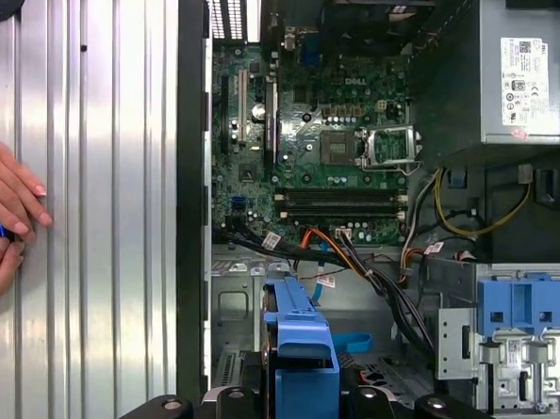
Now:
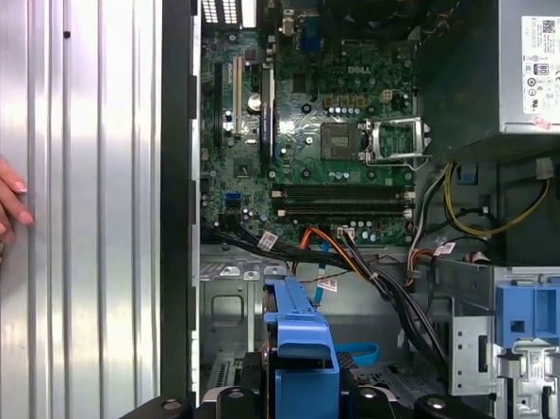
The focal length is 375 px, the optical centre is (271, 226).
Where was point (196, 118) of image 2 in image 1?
[208, 130]
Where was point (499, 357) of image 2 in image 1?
[480, 345]
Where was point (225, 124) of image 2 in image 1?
[231, 132]
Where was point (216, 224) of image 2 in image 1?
[223, 225]
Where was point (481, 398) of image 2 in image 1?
[464, 383]
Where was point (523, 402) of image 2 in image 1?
[502, 386]
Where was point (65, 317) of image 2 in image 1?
[82, 313]
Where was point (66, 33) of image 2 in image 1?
[83, 47]
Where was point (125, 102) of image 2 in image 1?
[138, 111]
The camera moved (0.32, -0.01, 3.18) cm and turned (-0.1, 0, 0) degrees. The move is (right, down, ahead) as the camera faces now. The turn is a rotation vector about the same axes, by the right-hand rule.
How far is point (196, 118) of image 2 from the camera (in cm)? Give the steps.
Same point in image 1: (208, 130)
Lens distortion: small
Without the rotation = (208, 130) rotated by (0.1, 0, 0) degrees = (208, 129)
Parallax in x = 208 − 196 = 12 px
Pixels from centre = 208 − 271 = -63 px
Depth = (focal length × move right − pixels from centre × move ahead) ÷ parallax = (375 × 0.32 − (-63) × 3.18) ÷ 12 = (120 − (-200.34)) ÷ 12 = 320.34 ÷ 12 = 26.7 cm
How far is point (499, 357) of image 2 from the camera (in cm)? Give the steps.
Same point in image 1: (480, 345)
Lens distortion: small
Without the rotation = (480, 345) rotated by (0.1, 0, 0) degrees = (480, 344)
Parallax in x = 480 − 499 = -19 px
Pixels from centre = 480 − 271 = 209 px
Depth = (focal length × move right − pixels from centre × move ahead) ÷ parallax = (375 × 0.32 − 209 × 3.18) ÷ (-19) = (120 − 664.62) ÷ (-19) = -544.62 ÷ (-19) = 28.7 cm
